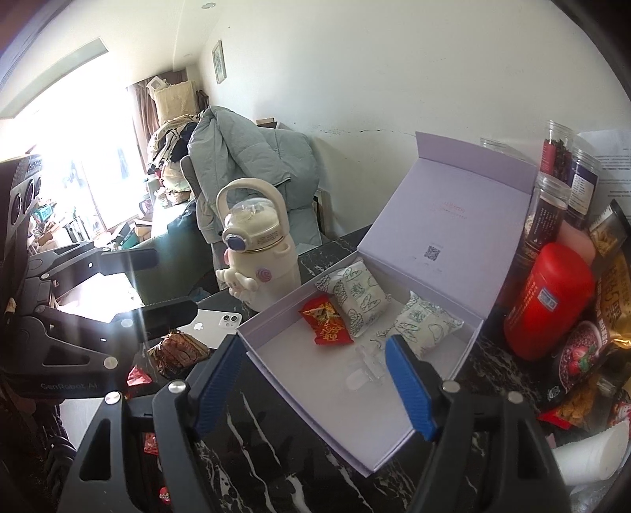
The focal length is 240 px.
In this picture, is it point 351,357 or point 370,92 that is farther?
point 370,92

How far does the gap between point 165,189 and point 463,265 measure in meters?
2.449

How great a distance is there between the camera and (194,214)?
956 millimetres

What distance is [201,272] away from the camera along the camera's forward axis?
1118 millimetres

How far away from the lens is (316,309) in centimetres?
32.5

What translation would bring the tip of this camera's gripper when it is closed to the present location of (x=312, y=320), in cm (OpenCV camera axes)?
(-0.3, 2.8, 19.8)

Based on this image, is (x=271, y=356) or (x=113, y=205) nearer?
(x=271, y=356)

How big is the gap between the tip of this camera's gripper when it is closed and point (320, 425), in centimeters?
11.8

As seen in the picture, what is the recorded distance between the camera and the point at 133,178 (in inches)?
101.40

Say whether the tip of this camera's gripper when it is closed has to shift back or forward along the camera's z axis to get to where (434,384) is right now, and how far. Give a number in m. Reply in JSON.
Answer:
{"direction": "back", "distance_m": 0.056}

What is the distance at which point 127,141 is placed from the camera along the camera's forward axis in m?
2.271

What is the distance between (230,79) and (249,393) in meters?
2.015

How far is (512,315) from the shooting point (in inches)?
10.32

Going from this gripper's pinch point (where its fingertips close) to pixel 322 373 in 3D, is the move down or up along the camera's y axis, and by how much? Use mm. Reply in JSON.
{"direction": "down", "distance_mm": 89}

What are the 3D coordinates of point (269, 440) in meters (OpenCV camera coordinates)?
(-0.049, 0.190, 0.223)

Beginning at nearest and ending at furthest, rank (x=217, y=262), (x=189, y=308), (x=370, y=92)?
1. (x=189, y=308)
2. (x=370, y=92)
3. (x=217, y=262)

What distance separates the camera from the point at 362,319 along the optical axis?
1.041 feet

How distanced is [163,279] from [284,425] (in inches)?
40.76

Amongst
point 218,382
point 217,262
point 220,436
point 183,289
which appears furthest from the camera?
point 183,289

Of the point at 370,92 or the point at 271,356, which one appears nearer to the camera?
the point at 271,356

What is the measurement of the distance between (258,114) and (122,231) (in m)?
1.913

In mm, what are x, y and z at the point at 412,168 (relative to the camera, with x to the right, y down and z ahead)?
(183, -193, 390)

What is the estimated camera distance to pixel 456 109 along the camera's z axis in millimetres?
368

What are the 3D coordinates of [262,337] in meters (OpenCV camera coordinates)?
(-0.069, 0.088, 0.320)

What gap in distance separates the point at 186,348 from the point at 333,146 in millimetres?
798

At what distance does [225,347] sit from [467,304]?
29.0 cm

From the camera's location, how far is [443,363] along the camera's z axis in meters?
0.269
